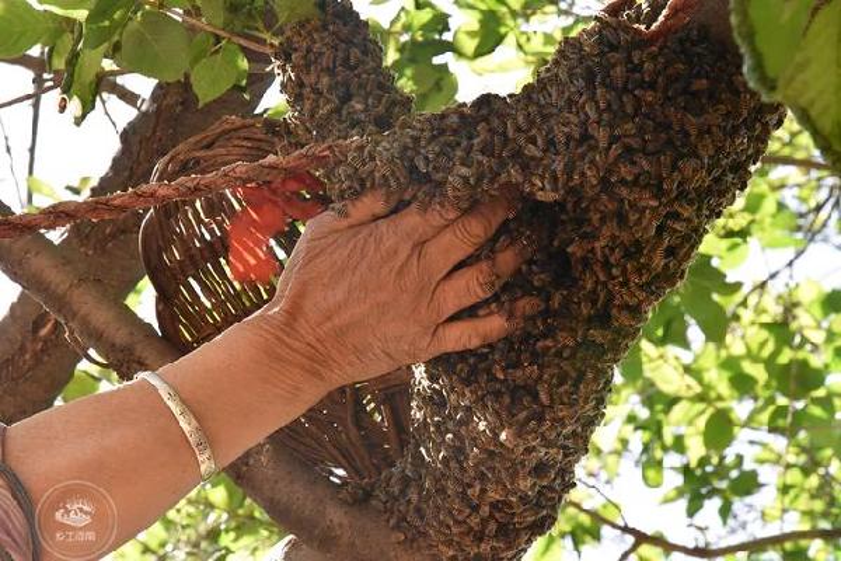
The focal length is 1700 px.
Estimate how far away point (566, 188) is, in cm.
96.5
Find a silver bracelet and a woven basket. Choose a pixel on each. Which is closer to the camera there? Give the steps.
Silver bracelet: pixel (185, 424), depth ≈ 99.2 cm
Woven basket: pixel (224, 300), depth ≈ 122.2 cm
Depths: 99.2 < 122.2
Closer: silver bracelet
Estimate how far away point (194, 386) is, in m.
1.000
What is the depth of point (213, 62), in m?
1.218
